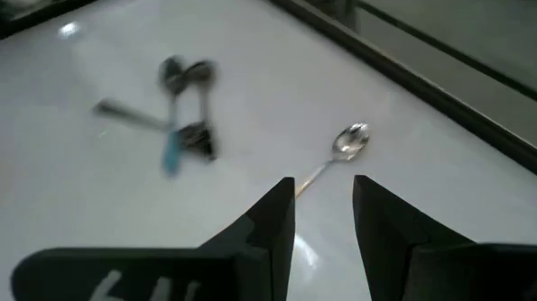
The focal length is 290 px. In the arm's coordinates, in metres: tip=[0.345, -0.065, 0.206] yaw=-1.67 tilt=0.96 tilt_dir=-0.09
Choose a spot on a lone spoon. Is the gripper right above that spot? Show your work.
Lone spoon: at (347, 142)
Going straight down, the gripper lands at: (303, 281)
Gap right in the image ~ 0.060 m
Gap up in the image ~ 0.162 m
Image right, in the arm's axes = (cos(yaw), sin(yaw)) = (cos(-1.67), sin(-1.67)) = (-0.099, -0.995)
Image up, in the arm's axes = (-sin(yaw), cos(yaw)) = (0.995, -0.099)
Move = gap right * image right + gap up * image up = 0.060 * (-0.099, -0.995) + 0.162 * (0.995, -0.099) = (0.155, -0.076) m
New position = tip + move = (0.345, -0.065) + (0.155, -0.076) = (0.500, -0.141) m
Distance to move = sqrt(0.155**2 + (-0.076)**2) = 0.173 m
Lined up (within 0.02 m)? 0.173 >= 0.02, so no
